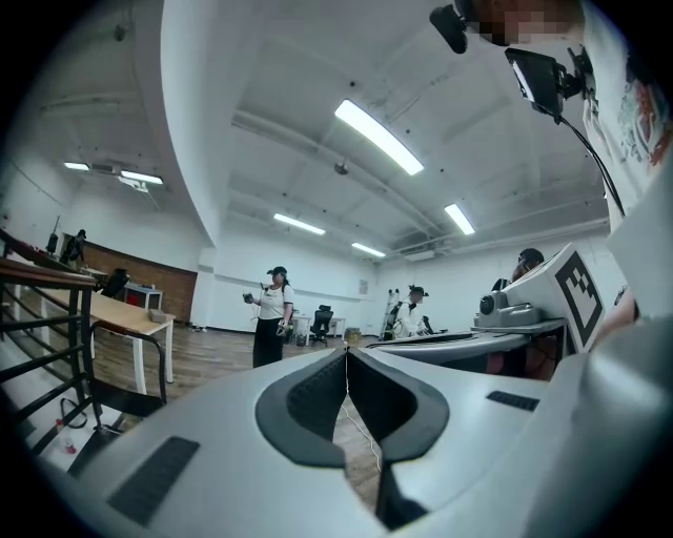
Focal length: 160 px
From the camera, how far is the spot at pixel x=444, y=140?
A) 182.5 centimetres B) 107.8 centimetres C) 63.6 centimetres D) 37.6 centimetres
A

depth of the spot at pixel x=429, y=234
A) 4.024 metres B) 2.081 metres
A

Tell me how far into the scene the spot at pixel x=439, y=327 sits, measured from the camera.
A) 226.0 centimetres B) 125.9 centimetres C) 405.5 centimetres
C

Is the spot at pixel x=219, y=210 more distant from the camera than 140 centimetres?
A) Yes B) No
A

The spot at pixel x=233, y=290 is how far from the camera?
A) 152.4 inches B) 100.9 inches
A

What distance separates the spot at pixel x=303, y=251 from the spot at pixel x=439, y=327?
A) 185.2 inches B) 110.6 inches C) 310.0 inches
A

